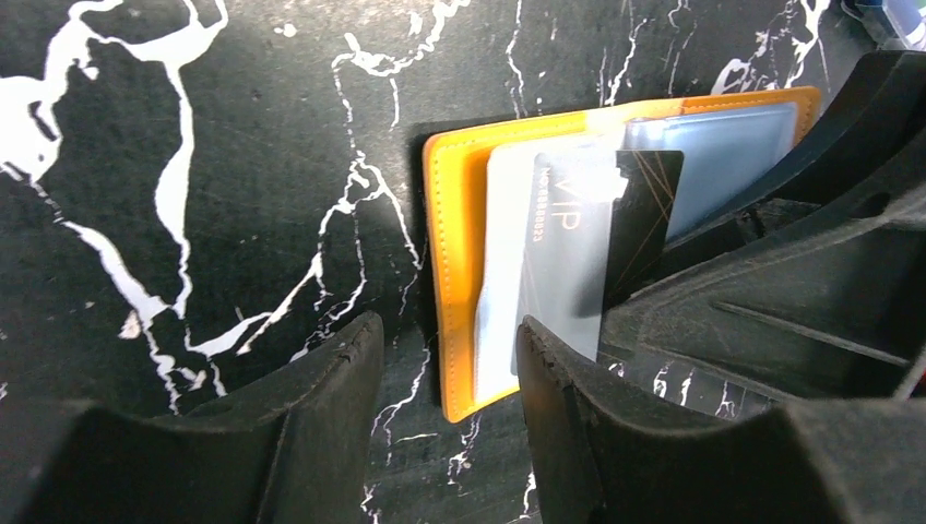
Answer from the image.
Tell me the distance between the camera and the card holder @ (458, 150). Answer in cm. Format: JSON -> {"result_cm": 13.2}
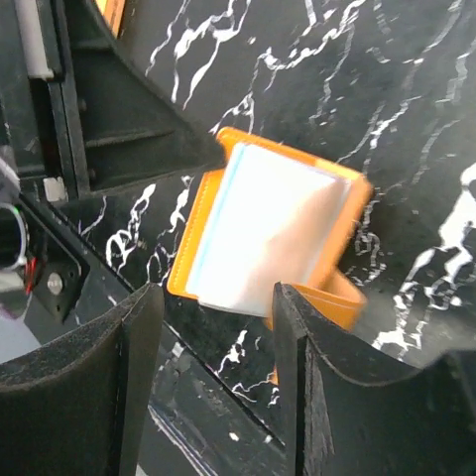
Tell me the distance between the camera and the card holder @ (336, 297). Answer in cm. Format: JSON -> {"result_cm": 24.1}
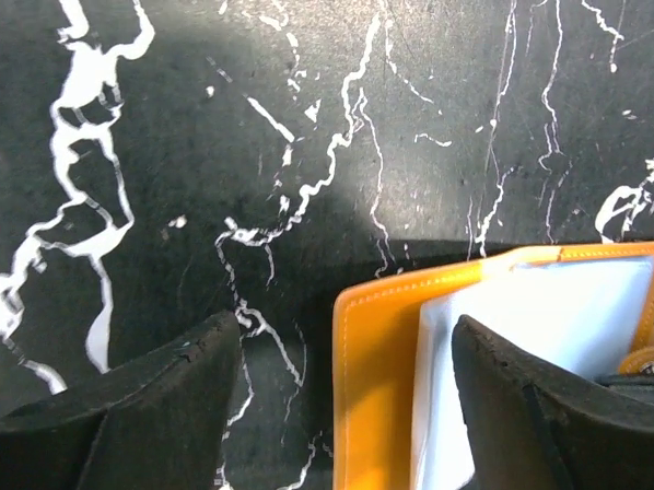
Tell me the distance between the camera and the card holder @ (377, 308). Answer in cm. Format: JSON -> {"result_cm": 16.4}
